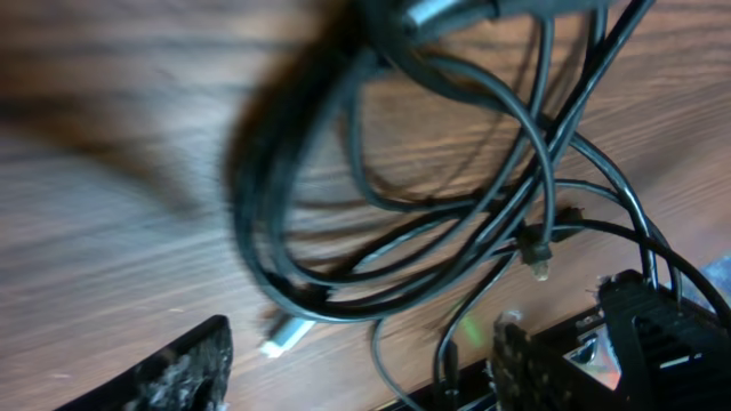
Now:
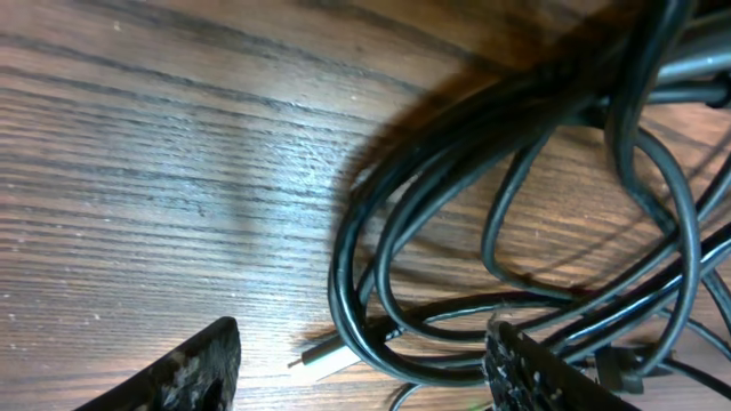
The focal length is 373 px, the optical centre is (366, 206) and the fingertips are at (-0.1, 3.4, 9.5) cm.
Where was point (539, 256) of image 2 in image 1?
[430, 179]
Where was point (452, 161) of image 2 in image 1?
[291, 145]
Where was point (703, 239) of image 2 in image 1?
[554, 119]
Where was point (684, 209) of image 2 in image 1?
[516, 109]
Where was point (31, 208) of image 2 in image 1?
out of view
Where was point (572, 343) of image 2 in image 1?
[485, 240]
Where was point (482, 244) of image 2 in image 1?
[364, 194]
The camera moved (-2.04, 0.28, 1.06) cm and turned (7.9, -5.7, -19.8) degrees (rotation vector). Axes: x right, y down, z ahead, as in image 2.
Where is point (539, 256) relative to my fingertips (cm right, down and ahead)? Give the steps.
Match in image 1: (430, 179)
Lens distortion: small
With the camera's turn undone = (430, 179) rotated by (-7.9, 5.7, 19.8) degrees = (465, 260)
Disparity in x = 465 − 539 = -74 px
Pixels from centre = 465 − 366 = 99 px
Depth = (focal length × move right − pixels from centre × move ahead) ÷ disparity = (373 × (-2.04) − 99 × 1.06) ÷ (-74) = (-760.92 − 104.94) ÷ (-74) = -865.86 ÷ (-74) = 11.7 cm
Right of the camera = (x − centre x) × depth ÷ focal length = (539 − 366) × 11.7 ÷ 373 = 5.4 cm
Down from the camera = (y − centre y) × depth ÷ focal length = (256 − 206) × 11.7 ÷ 373 = 1.6 cm
Offset = (right, down, depth) − fingertips = (5.4, 1.6, 11.7) − (-0.1, 3.4, 9.5) = (5.5, -1.8, 2.2) cm
Between the fingers? no
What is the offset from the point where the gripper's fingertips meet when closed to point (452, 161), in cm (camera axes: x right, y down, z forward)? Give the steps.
Match in image 1: (291, 145)
Lens distortion: small
With the camera's turn undone = (291, 145) rotated by (-7.9, 5.7, 19.8) degrees = (345, 182)
Disparity in x = 345 − 452 = -107 px
Pixels from centre = 345 − 366 = -21 px
Depth = (focal length × move right − pixels from centre × move ahead) ÷ disparity = (373 × (-2.04) − (-21) × 1.06) ÷ (-107) = (-760.92 − (-22.26)) ÷ (-107) = -738.66 ÷ (-107) = 6.9 cm
Right of the camera = (x − centre x) × depth ÷ focal length = (452 − 366) × 6.9 ÷ 373 = 1.6 cm
Down from the camera = (y − centre y) × depth ÷ focal length = (161 − 206) × 6.9 ÷ 373 = -0.8 cm
Offset = (right, down, depth) − fingertips = (1.6, -0.8, 6.9) − (-0.1, 3.4, 9.5) = (1.7, -4.2, -2.6) cm
Between the fingers? no
